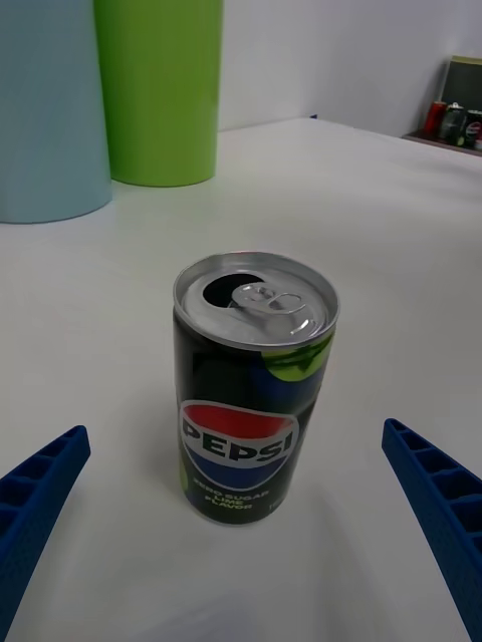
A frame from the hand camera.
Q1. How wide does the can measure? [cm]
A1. 4.9 centimeters.

